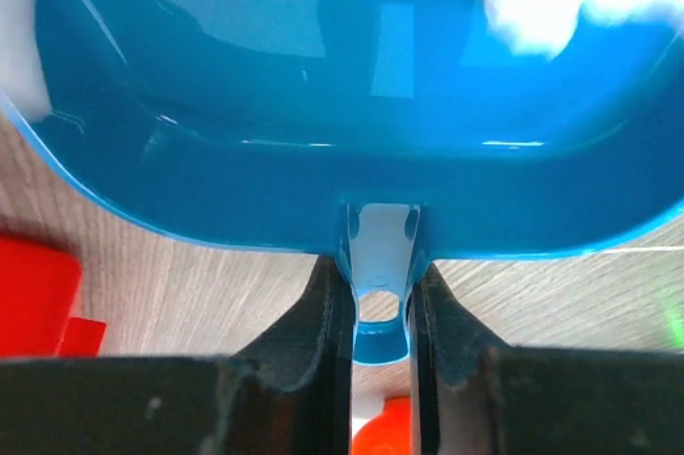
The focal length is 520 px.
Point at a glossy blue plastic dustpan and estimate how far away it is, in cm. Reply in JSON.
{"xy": [317, 96], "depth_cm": 10.9}
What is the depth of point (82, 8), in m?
0.090
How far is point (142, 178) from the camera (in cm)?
10.5
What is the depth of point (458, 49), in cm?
9.9
